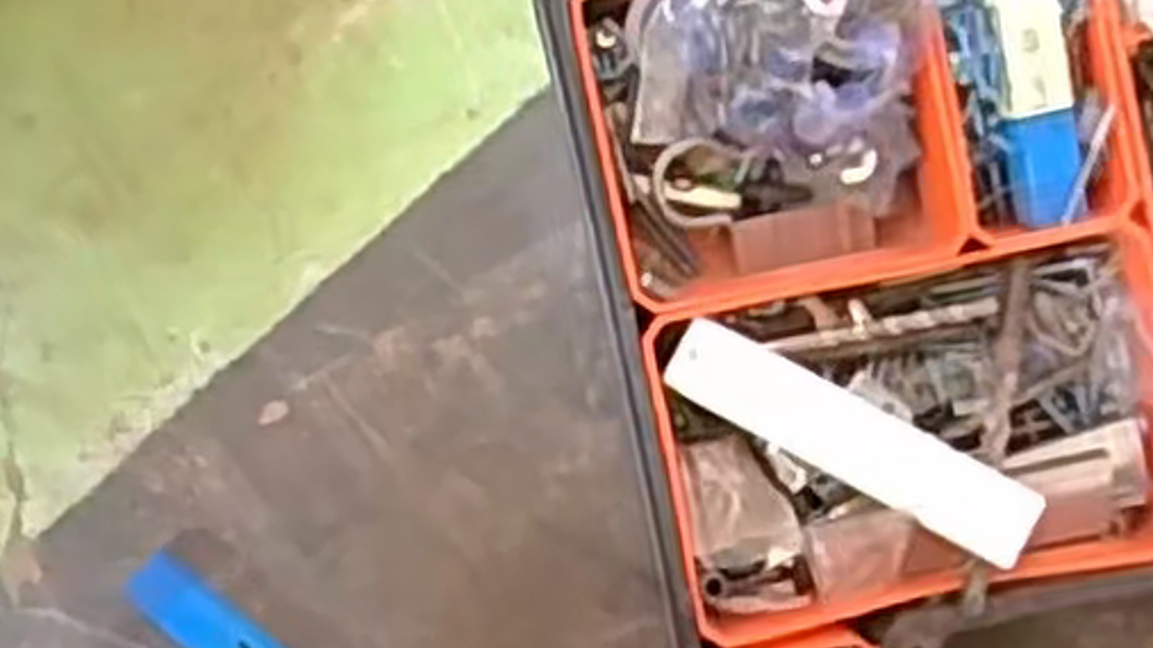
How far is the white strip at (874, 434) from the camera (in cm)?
49.4
